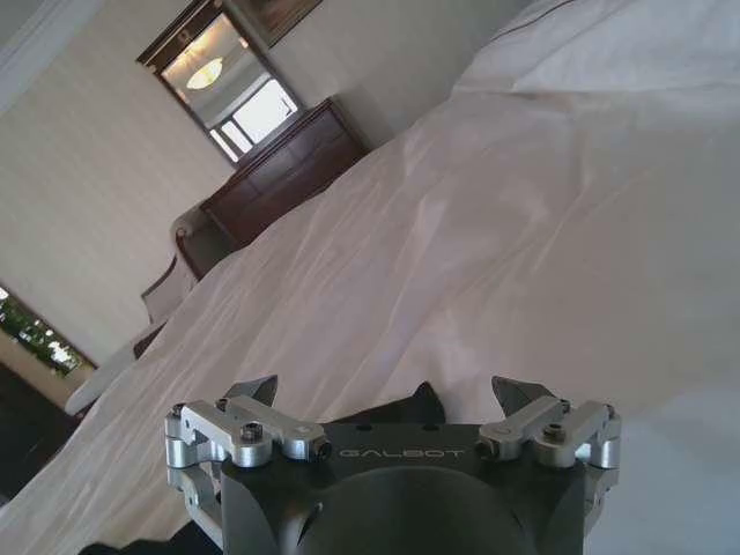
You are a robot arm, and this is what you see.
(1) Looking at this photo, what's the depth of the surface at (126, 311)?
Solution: 400.9 cm
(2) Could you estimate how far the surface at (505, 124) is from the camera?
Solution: 68.4 cm
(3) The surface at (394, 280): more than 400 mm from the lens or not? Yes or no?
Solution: yes
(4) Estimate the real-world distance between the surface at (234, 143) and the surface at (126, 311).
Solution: 183.8 cm
